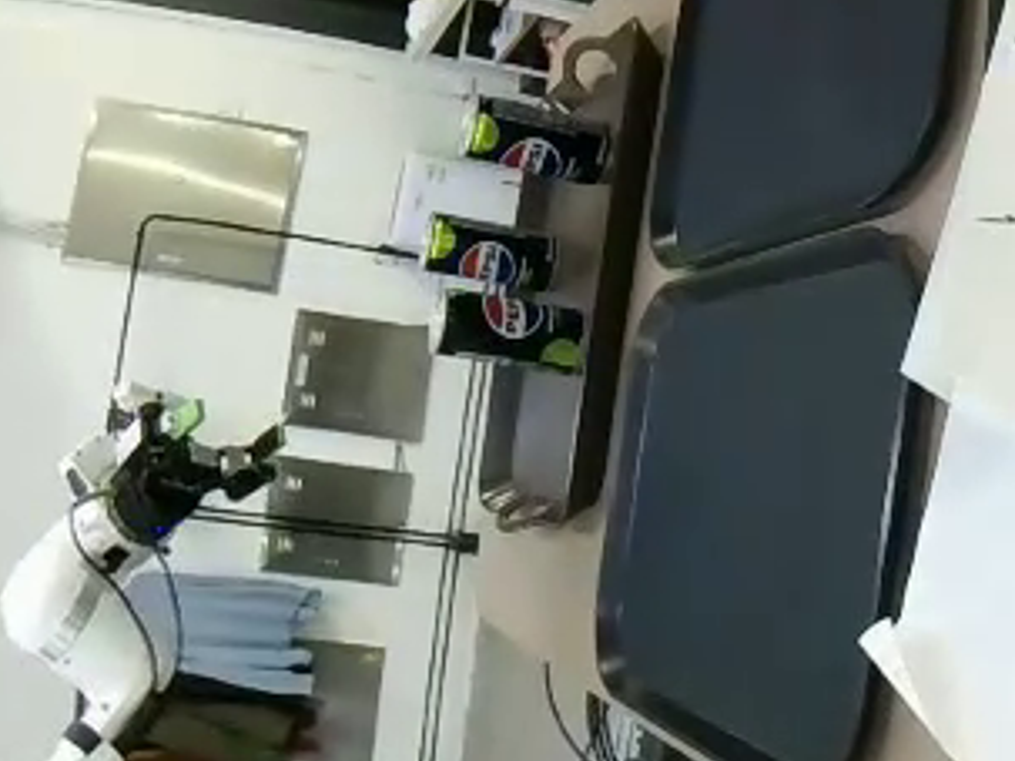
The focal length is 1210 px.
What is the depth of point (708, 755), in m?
0.644
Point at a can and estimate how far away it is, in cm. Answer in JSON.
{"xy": [490, 256], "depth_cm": 99.8}
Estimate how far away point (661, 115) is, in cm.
84.7
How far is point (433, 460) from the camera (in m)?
3.769
